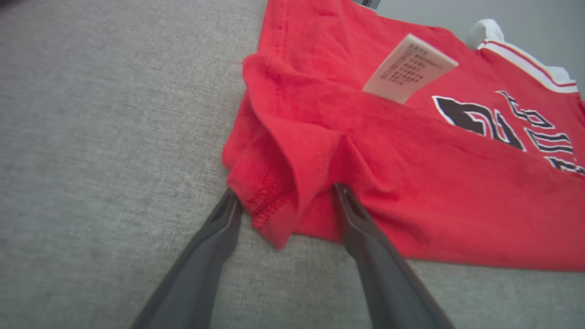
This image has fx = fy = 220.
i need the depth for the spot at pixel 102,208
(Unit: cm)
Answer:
I'd estimate 8.1 cm.
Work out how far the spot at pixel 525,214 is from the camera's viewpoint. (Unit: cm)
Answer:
Around 12.6 cm.
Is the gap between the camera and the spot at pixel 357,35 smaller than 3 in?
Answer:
Nope.
